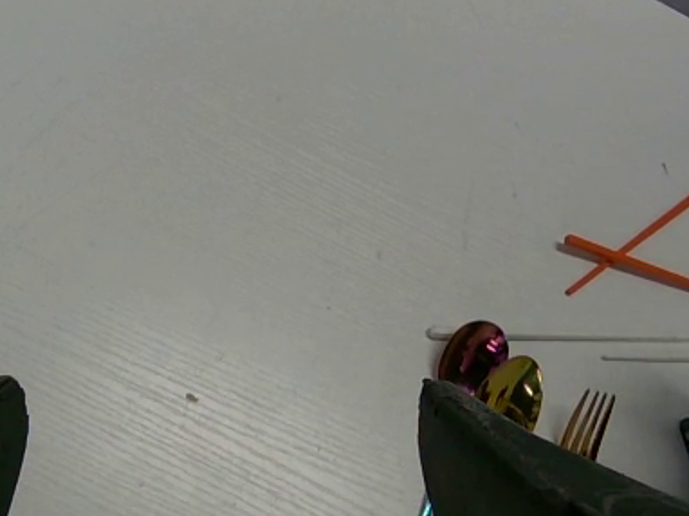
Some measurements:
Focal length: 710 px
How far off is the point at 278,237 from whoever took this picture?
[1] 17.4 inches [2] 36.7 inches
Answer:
1
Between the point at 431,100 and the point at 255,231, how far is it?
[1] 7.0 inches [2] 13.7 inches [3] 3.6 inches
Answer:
1
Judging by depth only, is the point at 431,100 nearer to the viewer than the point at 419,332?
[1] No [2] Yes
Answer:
1
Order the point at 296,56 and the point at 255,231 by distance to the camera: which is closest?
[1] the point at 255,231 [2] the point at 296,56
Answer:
1
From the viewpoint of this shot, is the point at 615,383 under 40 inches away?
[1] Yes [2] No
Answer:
1
